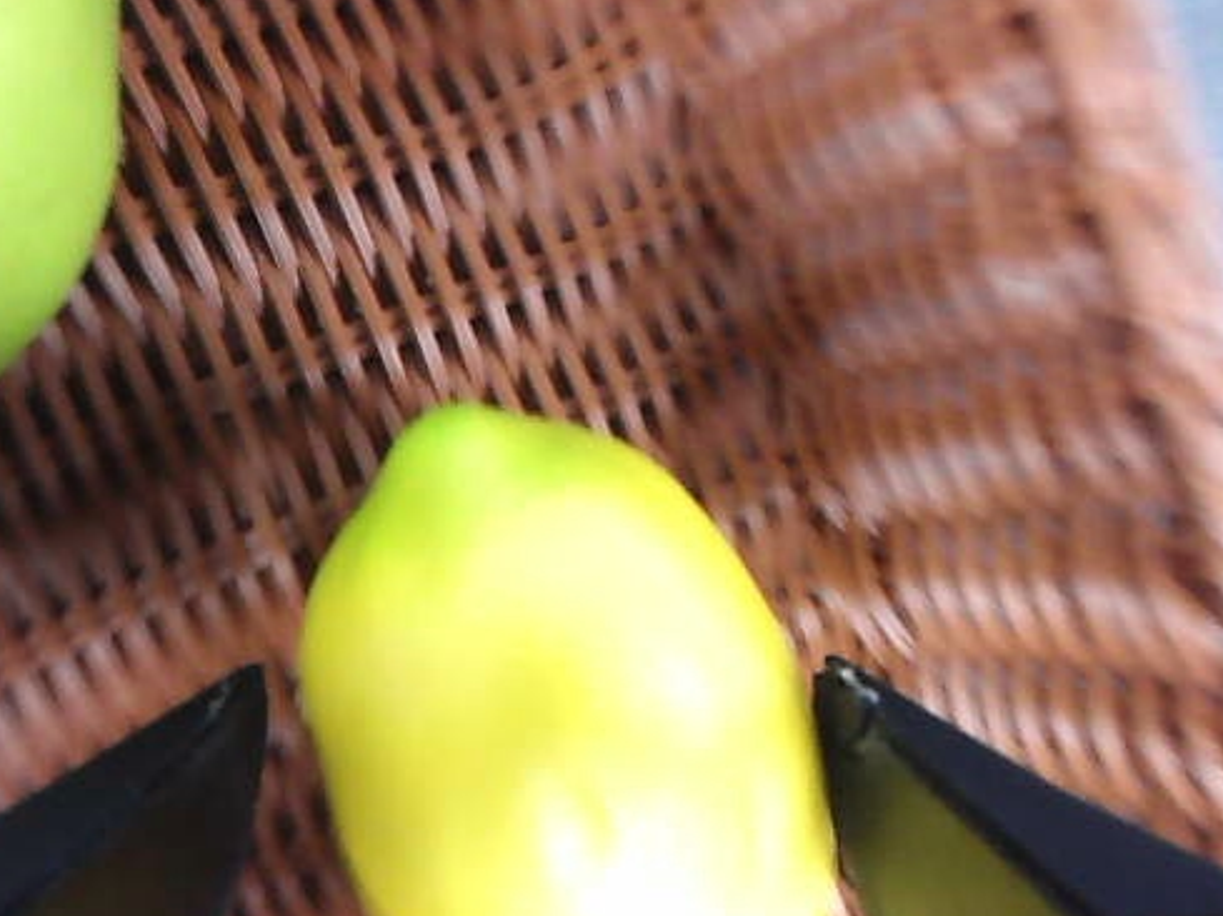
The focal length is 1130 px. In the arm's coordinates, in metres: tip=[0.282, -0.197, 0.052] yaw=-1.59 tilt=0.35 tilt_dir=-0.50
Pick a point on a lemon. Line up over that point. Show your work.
Lemon: pixel (563, 744)
Going straight down, the gripper lands at: (543, 699)
Error right in the picture: about -0.001 m
Error up in the picture: about 0.001 m
Picture right, in the arm's axes = (cos(yaw), sin(yaw)) = (cos(-1.59), sin(-1.59)) = (-0.019, -1.000)
Picture up, in the arm's axes = (-sin(yaw), cos(yaw)) = (1.000, -0.019)
Move = error right * picture right + error up * picture up = -0.001 * (-0.019, -1.000) + 0.001 * (1.000, -0.019) = (0.001, 0.001) m
Target = tip + move = (0.282, -0.197) + (0.001, 0.001) = (0.283, -0.196) m
Length of the move = sqrt(0.001^2 + 0.001^2) = 0.001 m
Lined up already (within 0.02 m)? 0.001 < 0.02, so yes
